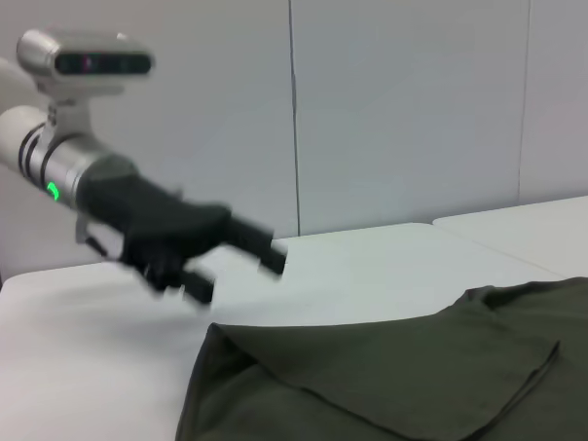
If you measured straight from the spot at <479, 332> to the spot at <490, 416> with a ruler, what would you get? A rough figure will do. Tell me briefly. 13 cm or so.
If you measured straight from the spot at <551, 382> to the spot at <451, 361> with a ruler, what would you get? A rough figure will do. Tell me briefly. 7 cm or so.
If you measured straight from the spot at <120, 136> to the spot at <469, 304> with a ruler, what would you get? A rough figure will do. Tell me briefly. 48 cm or so.
Seen from the camera, which is farther off, the spot at <490, 416> or the spot at <120, 136>? Tell me briefly. The spot at <120, 136>, I'd say.
Tell me the distance from the camera to the spot at <479, 332>. A rough figure will do. Tell me briefly. 53 cm.
Along the viewing direction, how far away is the spot at <451, 361>? A rough figure will do. Tell me briefly. 48 cm from the camera.
